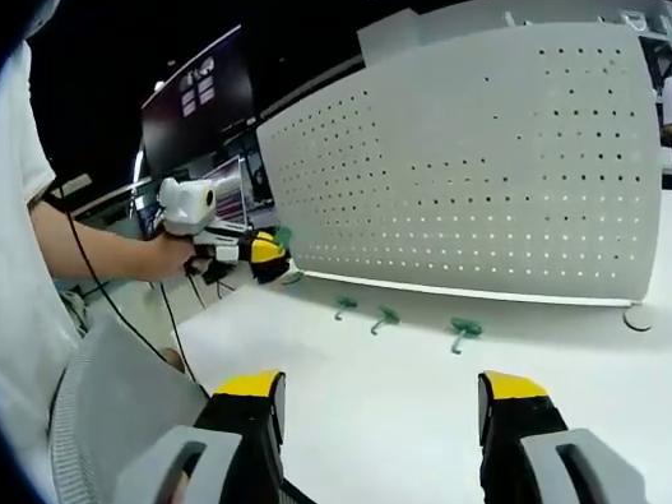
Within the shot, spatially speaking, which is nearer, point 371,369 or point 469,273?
point 371,369

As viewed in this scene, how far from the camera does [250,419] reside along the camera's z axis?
73mm

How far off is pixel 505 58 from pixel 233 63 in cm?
73.7

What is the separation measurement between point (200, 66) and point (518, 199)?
3.138 ft

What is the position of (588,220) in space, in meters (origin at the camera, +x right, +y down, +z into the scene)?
(0.299, -0.039, 0.216)

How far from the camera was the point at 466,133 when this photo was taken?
0.286 meters

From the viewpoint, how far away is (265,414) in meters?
0.076

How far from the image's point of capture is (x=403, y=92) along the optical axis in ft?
1.038

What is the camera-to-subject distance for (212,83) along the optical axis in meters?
0.666

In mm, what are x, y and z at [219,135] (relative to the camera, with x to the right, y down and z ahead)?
(-371, -351, 728)

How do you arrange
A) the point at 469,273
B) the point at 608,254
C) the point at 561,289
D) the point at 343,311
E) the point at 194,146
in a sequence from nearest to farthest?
the point at 608,254 < the point at 561,289 < the point at 469,273 < the point at 343,311 < the point at 194,146

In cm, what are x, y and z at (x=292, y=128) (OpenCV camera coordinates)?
(-9.2, -24.1, 48.9)

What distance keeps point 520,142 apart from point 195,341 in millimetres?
648

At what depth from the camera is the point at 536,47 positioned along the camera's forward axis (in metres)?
0.174

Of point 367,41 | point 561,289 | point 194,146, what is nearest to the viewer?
point 561,289

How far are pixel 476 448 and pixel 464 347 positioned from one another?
5.53 inches

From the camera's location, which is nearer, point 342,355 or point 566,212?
point 566,212

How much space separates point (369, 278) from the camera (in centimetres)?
51.7

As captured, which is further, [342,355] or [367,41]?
[367,41]

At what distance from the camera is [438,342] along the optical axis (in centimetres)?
31.1

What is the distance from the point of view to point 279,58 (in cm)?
280.5

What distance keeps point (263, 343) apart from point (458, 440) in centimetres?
33.4

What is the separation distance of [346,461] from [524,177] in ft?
1.204
